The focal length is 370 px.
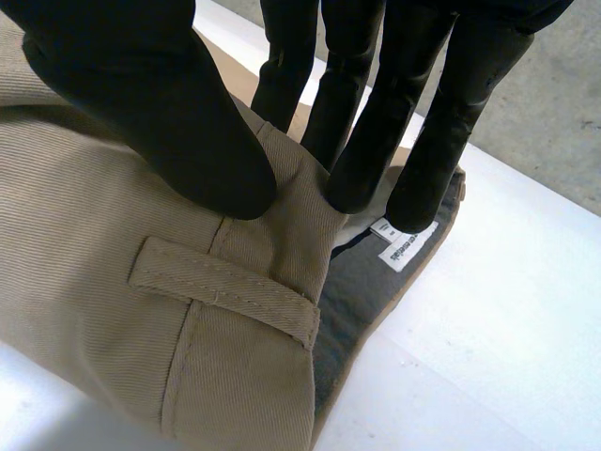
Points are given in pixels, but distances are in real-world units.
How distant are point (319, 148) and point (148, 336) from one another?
0.294ft

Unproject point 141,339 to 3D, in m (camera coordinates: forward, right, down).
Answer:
(0.094, -0.040, 0.030)

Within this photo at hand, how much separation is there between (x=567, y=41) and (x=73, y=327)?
2.247ft

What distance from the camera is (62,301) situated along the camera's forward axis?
3.65 inches

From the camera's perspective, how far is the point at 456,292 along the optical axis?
250mm

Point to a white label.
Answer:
[403, 246]

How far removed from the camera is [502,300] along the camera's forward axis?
26.5 cm

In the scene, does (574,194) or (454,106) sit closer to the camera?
(454,106)

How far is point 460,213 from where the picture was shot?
0.360 metres

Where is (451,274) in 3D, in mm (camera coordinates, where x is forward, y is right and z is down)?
(266, 111, 38)

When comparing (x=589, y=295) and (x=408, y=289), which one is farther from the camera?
(x=589, y=295)

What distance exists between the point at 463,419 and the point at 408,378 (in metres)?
0.030

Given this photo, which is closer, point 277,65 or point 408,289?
point 277,65

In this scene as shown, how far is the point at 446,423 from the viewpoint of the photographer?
166 mm

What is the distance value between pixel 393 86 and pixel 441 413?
14.5 centimetres

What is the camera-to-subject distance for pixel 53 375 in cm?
12.5

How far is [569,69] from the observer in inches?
21.15

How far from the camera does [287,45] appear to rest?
14.4 centimetres
